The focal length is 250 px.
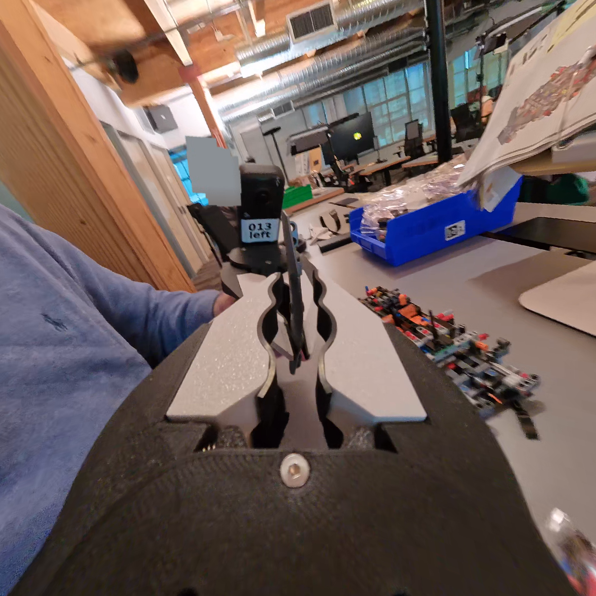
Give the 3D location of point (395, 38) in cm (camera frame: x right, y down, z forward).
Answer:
(184.5, -492.3, 474.1)

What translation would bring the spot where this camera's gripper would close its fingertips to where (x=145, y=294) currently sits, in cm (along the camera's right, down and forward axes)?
(-24.0, 0.9, 24.2)

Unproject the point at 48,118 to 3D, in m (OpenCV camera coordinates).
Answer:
(-0.477, -0.342, 0.478)

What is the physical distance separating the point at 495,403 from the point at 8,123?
0.87m

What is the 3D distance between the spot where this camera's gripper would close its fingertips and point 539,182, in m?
2.75

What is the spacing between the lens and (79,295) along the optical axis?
297mm

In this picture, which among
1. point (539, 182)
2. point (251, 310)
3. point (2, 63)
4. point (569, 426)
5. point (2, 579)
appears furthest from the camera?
point (539, 182)

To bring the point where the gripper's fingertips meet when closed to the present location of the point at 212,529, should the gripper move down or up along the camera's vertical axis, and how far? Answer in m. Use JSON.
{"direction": "down", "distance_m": 0.054}

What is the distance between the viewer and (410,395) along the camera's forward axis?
0.224 feet

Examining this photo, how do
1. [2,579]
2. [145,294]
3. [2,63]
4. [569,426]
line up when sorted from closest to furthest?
[2,579], [569,426], [145,294], [2,63]

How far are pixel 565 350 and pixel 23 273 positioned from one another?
536mm

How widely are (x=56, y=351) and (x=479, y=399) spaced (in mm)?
386

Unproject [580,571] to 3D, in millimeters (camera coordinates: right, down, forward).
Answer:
(150, 145, 133)

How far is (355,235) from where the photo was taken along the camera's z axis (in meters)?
0.64

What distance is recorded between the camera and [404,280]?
467 millimetres

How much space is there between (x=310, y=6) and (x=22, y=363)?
5.08 metres

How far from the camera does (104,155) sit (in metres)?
0.58

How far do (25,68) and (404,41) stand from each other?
22.652 ft

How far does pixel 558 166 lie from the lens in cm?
24.7

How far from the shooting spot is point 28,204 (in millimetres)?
526

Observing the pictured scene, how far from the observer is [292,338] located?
0.16m

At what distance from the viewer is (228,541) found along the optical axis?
0.134 ft

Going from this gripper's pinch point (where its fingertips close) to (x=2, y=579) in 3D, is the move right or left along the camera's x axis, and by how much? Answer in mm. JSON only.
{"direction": "left", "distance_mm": 160}

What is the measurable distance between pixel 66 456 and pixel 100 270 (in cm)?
26.3

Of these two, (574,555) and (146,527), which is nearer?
(146,527)

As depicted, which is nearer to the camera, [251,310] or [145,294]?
[251,310]

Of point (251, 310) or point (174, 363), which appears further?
point (251, 310)
